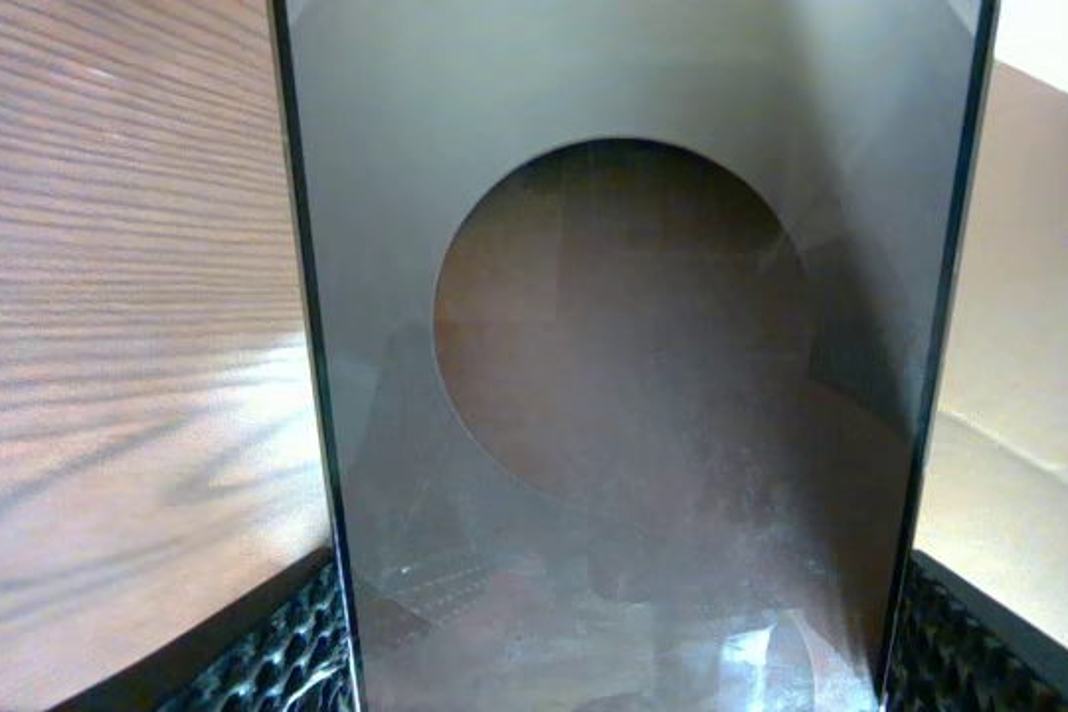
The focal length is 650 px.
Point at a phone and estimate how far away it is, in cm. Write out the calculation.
Pixel: (633, 188)
Endpoints: (311, 356), (940, 356)
Apparent size = 940 - 311 = 629 px
True size ≈ 7.8 cm
Depth = focal length · true size / apparent size = 650 · 7.8 / 629 = 8.1 cm
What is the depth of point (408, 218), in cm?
7.5
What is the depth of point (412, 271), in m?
0.077
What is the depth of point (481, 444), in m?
0.084
